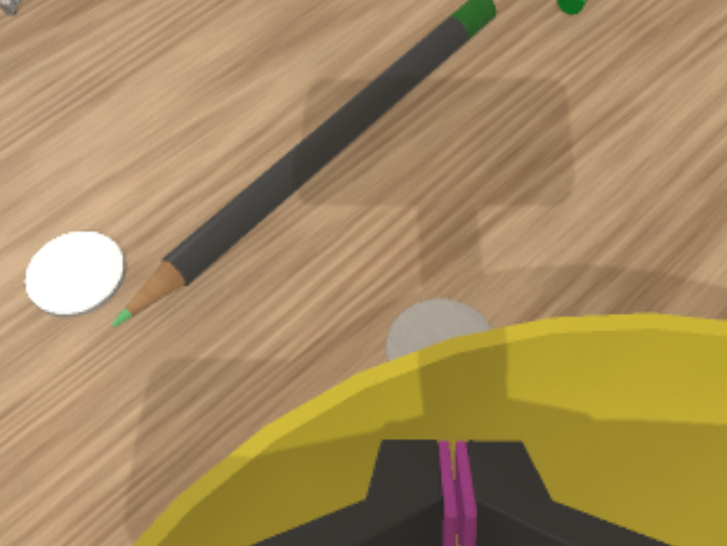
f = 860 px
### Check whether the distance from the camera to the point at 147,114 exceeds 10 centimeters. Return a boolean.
True

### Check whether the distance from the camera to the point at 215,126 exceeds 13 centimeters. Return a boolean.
True

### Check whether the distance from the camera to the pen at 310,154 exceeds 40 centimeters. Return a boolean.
False

